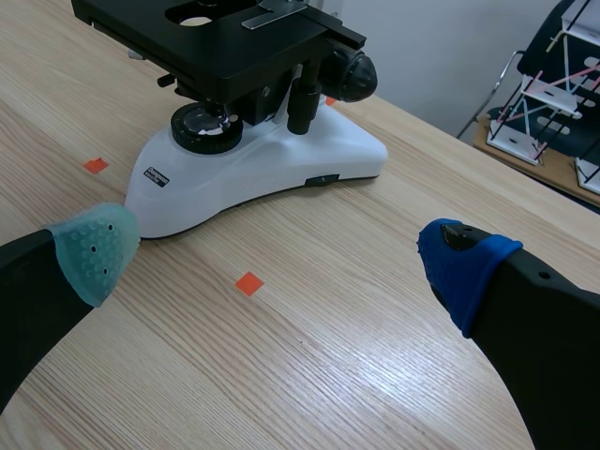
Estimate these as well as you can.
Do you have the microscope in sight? Yes
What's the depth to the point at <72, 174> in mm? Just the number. 381
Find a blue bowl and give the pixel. Not in view
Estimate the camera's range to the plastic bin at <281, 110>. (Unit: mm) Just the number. Plastic bin not found
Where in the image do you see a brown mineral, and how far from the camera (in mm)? No brown mineral in view
